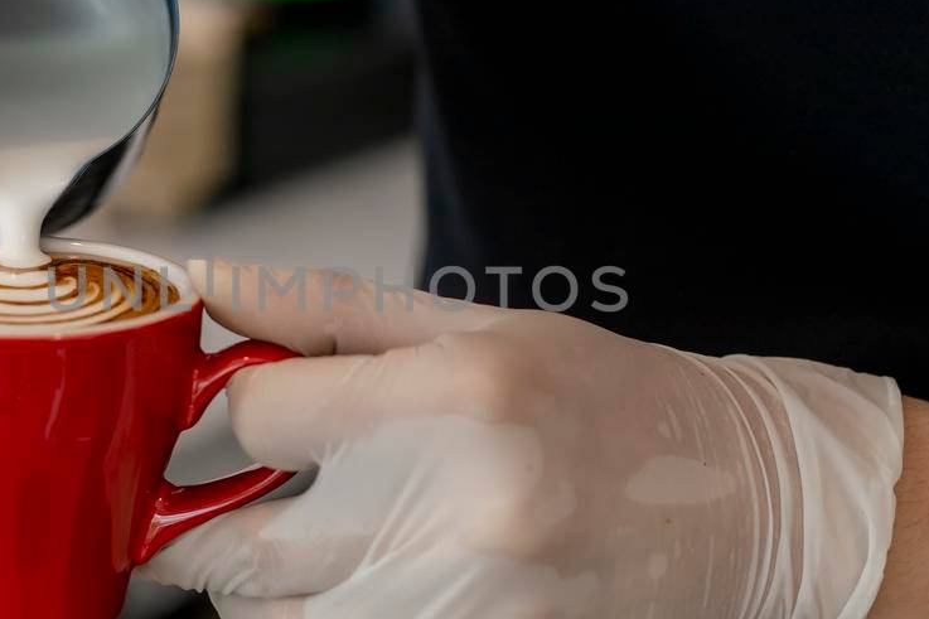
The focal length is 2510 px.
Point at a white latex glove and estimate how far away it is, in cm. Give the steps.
Pixel: (527, 504)
Edges: (170, 547), (890, 511)
Size in pixels = √((890 − 170)² + (547 − 511)²) = 721 px
Real size ≈ 17.6 cm
Depth = focal length × real size ÷ size in pixels = 2510 × 17.6 ÷ 721 = 61.3 cm
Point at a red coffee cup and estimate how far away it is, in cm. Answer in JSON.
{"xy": [27, 450], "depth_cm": 60.4}
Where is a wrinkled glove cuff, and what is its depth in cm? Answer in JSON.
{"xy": [830, 494], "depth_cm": 62.6}
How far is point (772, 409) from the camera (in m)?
0.639
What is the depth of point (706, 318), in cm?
75.3
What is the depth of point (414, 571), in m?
0.601
